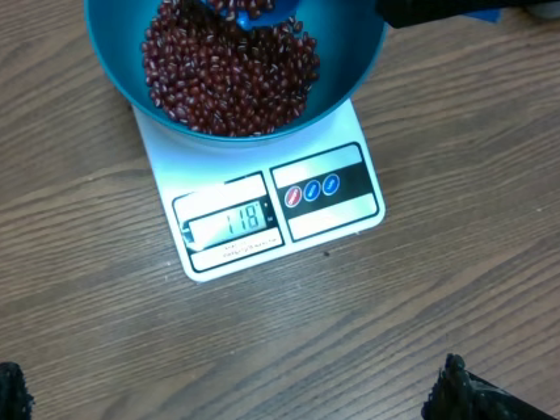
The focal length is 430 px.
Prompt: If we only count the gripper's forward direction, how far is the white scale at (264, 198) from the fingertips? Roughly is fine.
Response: 8 in.

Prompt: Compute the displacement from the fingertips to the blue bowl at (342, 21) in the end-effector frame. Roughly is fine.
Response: 3 in right / 3 in up / 10 in forward.

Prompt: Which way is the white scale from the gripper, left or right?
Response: Right.

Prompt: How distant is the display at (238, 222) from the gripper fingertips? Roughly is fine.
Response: 8 in.

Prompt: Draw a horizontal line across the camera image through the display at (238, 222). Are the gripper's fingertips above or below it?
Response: Below.

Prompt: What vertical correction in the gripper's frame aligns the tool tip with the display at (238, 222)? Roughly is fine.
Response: 2 in down.

